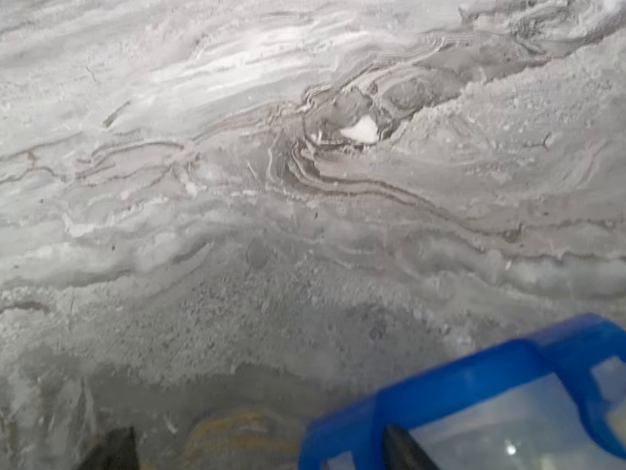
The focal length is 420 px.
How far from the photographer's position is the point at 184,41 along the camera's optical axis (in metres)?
0.27

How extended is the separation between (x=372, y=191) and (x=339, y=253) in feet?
0.13

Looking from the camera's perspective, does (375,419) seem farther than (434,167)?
No

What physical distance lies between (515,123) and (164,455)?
239mm

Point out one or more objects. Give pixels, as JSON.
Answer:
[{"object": "cup", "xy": [529, 464]}]

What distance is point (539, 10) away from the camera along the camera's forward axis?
308 millimetres

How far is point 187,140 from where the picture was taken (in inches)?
8.91

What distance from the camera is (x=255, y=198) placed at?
212 millimetres

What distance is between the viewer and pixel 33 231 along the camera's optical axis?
19.0 centimetres

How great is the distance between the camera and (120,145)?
220 mm

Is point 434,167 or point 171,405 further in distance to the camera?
point 434,167

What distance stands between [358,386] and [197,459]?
0.220 ft

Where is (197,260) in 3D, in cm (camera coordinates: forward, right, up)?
(19.3, -5.6, -1.1)

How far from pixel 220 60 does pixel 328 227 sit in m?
0.13

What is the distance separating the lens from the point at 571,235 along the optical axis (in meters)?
0.22

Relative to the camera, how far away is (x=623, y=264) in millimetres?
213

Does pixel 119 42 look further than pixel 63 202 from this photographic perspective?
Yes

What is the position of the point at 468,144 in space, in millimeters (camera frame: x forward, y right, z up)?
(242, 83, 47)
